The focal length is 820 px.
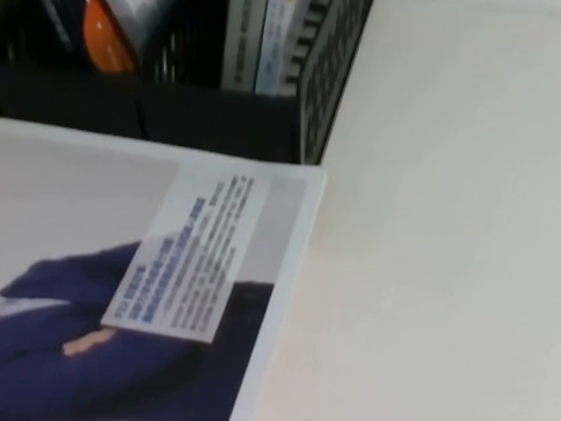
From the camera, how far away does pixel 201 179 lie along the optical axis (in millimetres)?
442

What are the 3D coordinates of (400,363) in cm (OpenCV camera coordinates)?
(6.0, 7.7, 41.1)

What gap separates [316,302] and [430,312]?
0.06 m

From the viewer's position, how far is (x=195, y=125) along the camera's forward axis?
44.3 cm

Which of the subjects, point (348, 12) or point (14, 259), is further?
point (348, 12)

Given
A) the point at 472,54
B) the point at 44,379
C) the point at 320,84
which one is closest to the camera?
the point at 44,379

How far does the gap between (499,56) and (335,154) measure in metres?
0.17

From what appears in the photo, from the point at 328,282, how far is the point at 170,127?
12.0 cm

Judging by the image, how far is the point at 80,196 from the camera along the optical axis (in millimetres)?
435

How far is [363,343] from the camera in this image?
0.42 meters

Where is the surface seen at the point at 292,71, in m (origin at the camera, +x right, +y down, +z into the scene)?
(0.007, -0.083, 0.490)

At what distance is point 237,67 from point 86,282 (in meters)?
0.16

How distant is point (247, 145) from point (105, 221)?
8.4cm

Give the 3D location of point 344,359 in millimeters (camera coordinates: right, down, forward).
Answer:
(32, 75, 414)

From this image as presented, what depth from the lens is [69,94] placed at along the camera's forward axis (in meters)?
0.45

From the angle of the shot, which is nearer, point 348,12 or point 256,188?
point 256,188

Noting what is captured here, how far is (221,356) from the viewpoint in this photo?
0.36 m

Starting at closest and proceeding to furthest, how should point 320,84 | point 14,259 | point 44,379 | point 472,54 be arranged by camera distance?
point 44,379 → point 14,259 → point 320,84 → point 472,54

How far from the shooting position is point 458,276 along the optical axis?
17.74 inches

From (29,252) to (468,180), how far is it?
260 millimetres

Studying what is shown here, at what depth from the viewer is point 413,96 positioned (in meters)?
0.57

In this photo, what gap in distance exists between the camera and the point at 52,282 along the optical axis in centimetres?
39.5
